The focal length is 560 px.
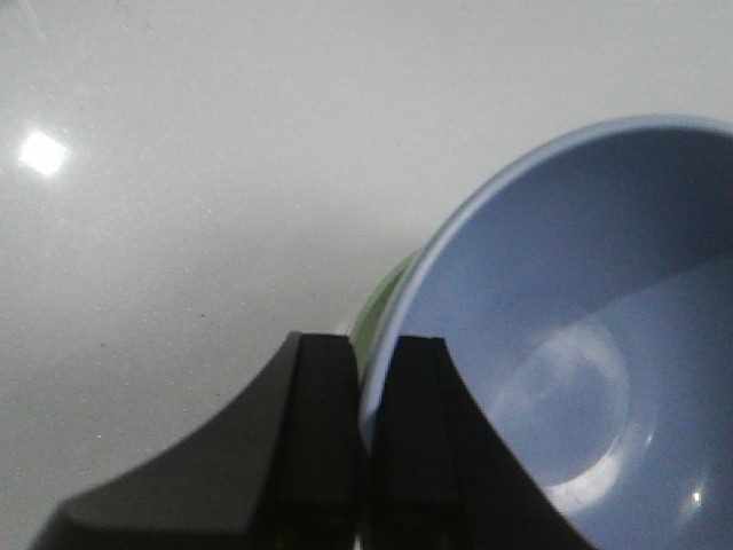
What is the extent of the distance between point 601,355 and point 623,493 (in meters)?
0.039

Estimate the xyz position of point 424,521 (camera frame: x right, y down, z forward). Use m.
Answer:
(0.007, 0.034, 0.072)

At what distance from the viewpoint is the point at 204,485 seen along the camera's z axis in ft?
0.221

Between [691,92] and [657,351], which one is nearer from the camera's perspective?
[657,351]

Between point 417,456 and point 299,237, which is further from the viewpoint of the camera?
point 299,237

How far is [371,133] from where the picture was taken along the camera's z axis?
278 mm

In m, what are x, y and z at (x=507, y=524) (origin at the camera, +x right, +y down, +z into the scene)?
(0.017, 0.033, 0.068)

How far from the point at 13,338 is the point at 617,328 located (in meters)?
0.229

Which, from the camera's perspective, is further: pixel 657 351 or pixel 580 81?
pixel 580 81

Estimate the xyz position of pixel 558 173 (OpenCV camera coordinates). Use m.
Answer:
(0.046, -0.018, 0.136)

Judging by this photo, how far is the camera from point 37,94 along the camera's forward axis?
0.847 feet

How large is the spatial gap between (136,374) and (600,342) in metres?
0.182

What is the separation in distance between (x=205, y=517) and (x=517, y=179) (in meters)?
0.100

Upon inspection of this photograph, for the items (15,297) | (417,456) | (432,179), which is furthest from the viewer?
(432,179)

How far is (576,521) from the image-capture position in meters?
0.158

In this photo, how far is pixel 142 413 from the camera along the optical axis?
0.235m

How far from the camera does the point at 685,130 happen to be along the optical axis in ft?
0.419

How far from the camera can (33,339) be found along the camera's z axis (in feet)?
0.766

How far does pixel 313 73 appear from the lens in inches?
11.05

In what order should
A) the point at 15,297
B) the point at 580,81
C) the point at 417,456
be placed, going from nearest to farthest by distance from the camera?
the point at 417,456, the point at 15,297, the point at 580,81

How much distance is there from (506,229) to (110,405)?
0.594 ft

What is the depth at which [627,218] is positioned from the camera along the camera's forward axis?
0.150 m

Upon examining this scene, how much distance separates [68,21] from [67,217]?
97 millimetres
